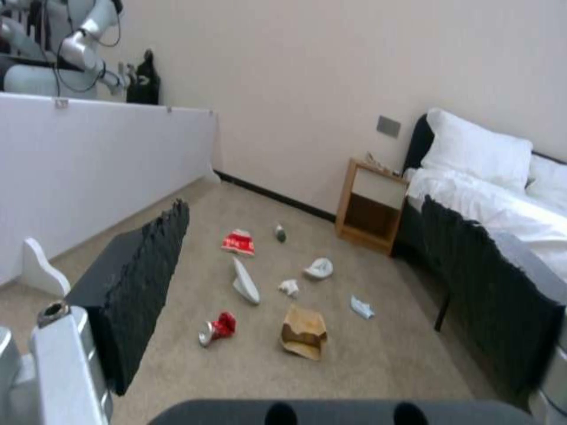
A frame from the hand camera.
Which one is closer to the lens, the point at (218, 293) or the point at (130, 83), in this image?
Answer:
point at (218, 293)
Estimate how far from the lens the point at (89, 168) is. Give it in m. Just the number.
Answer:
1.03
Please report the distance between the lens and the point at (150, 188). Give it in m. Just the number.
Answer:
1.49
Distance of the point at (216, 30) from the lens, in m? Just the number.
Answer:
2.22
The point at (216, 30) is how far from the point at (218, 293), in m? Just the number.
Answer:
1.73
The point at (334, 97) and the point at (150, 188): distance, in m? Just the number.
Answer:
1.45
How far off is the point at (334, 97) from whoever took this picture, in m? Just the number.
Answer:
2.25
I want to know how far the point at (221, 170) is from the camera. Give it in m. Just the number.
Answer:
2.41
